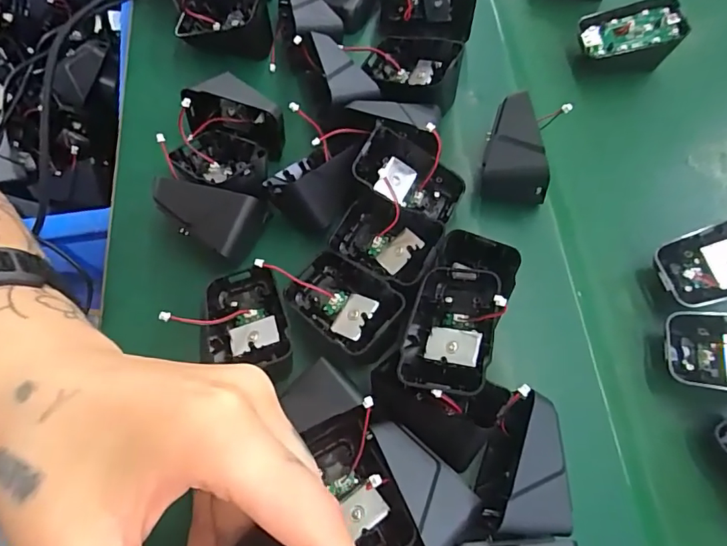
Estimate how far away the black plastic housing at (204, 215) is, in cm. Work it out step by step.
Edges: (153, 196), (263, 226)
Real size ≈ 7.2 cm
Size in pixels = sqrt((263 - 153)^2 + (226 - 196)^2) = 114 px
Focal length ≈ 490 px
Distance from the camera = focal length * real size / size in pixels = 490 * 7.2 / 114 = 30.9 cm
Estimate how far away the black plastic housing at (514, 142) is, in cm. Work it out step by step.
Edges: (526, 91), (511, 203)
Real size ≈ 7.5 cm
Size in pixels = sqrt((526 - 511)^2 + (203 - 91)^2) = 113 px
Distance from the camera = focal length * real size / size in pixels = 490 * 7.5 / 113 = 32.5 cm
